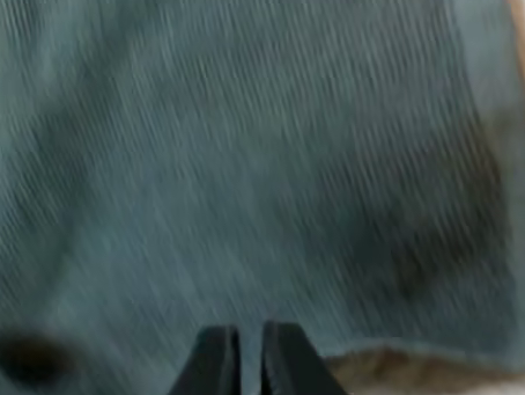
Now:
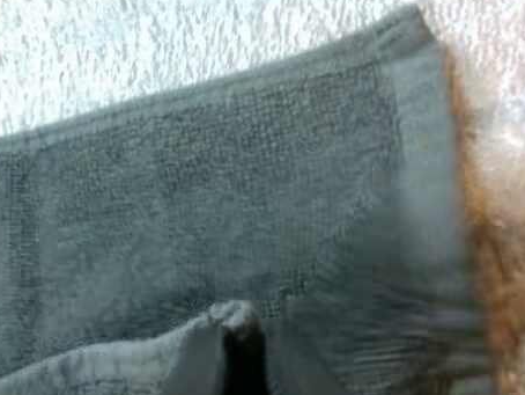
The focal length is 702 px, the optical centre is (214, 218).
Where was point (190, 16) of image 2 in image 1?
out of view
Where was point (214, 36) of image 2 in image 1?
out of view
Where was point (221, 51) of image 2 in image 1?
out of view
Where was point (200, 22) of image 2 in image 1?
out of view
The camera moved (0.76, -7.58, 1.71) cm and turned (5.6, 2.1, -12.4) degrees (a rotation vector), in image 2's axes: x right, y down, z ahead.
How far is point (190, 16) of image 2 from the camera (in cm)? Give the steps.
Match in image 1: out of view, so can't triangulate
Depth by eye ≈ 21.6 cm
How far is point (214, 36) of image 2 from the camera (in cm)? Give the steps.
Match in image 1: out of view, so can't triangulate
Depth by eye ≈ 21.1 cm
